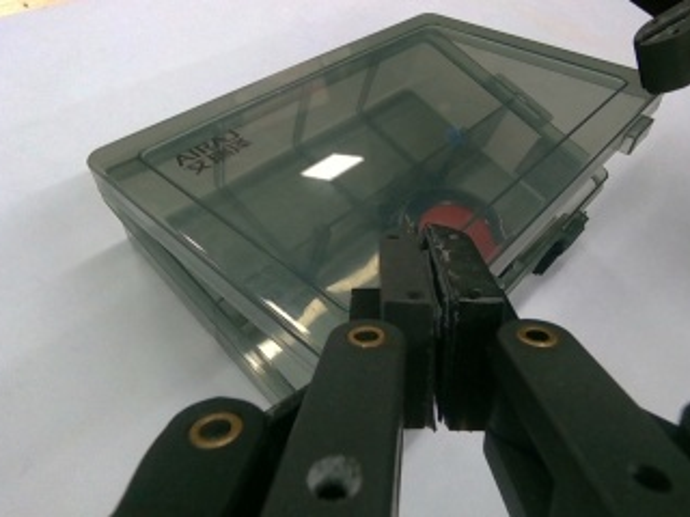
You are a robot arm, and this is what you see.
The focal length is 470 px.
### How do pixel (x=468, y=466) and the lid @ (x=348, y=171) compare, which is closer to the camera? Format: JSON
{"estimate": "pixel (x=468, y=466)"}

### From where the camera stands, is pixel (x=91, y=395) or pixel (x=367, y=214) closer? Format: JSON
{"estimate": "pixel (x=91, y=395)"}

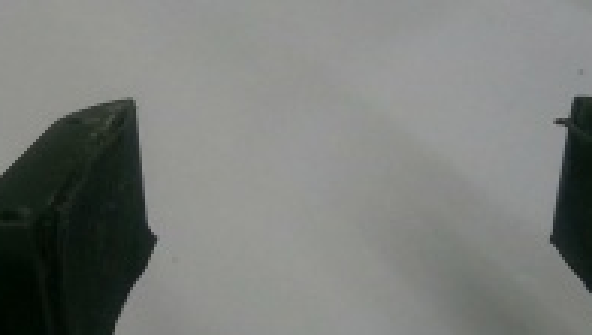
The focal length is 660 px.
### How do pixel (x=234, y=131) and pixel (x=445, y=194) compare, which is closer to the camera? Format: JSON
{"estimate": "pixel (x=445, y=194)"}

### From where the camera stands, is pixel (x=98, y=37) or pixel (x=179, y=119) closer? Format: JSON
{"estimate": "pixel (x=179, y=119)"}

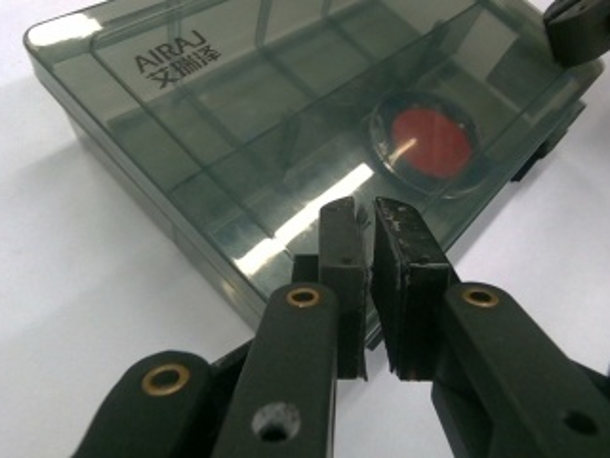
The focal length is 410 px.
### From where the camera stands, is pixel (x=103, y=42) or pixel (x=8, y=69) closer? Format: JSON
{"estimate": "pixel (x=103, y=42)"}

